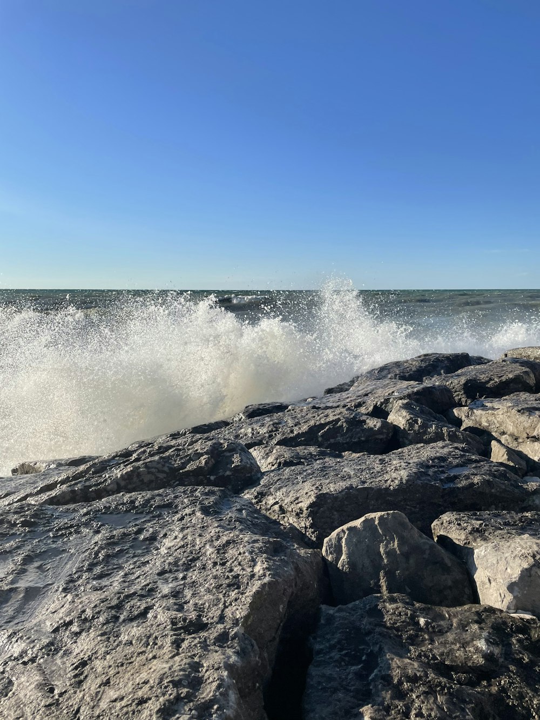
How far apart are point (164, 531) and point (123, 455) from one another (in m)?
1.31

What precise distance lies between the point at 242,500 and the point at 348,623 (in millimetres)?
1004

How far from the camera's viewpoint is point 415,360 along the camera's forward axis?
22.7ft

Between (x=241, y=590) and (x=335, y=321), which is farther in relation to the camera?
(x=335, y=321)

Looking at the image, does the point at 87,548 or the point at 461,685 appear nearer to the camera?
the point at 461,685

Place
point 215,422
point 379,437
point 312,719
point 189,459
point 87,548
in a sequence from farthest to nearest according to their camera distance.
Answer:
point 215,422, point 379,437, point 189,459, point 87,548, point 312,719

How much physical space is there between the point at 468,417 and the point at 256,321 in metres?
16.8

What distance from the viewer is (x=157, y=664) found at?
5.06 feet

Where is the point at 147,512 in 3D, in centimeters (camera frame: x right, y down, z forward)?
(-64, 79, 264)

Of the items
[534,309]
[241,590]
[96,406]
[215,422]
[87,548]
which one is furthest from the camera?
[534,309]

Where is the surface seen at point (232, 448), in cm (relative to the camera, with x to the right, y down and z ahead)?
(-26, 61, 349)

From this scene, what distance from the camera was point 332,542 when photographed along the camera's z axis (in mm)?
2418

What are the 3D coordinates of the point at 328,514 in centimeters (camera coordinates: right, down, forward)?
(31, 83, 272)

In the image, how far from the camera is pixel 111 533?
2.40 metres

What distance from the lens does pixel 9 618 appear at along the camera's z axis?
74.2 inches

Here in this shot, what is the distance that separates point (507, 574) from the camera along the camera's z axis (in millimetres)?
2059

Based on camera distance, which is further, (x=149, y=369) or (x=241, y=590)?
(x=149, y=369)

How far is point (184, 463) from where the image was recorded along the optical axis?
3.31 meters

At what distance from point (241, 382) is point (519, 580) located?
22.1 ft

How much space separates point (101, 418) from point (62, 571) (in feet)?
17.4

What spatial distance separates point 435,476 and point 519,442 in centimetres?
143

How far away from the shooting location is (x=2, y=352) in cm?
898

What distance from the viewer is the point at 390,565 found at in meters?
2.26
